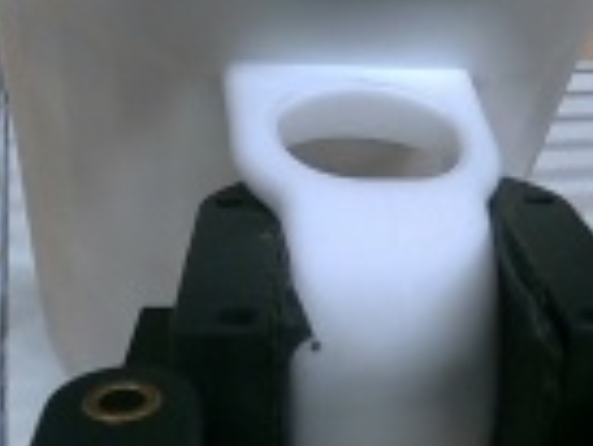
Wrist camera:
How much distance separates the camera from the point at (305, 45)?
10.7 centimetres
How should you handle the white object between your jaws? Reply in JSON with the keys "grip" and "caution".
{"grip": "close both jaws evenly on its sides", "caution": "use gentle force and move slowly so it doesn't slip"}
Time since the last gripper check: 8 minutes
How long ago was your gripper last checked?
8 minutes ago
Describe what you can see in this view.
A smooth white piece with an oval opening near its top sits between two black gripper jaws. Behind it is a large pale grey surface, with a lighter area showing at the sides. A black part with a brass-coloured ring is at the lower left.
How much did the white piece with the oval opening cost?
Can't tell from the photo.
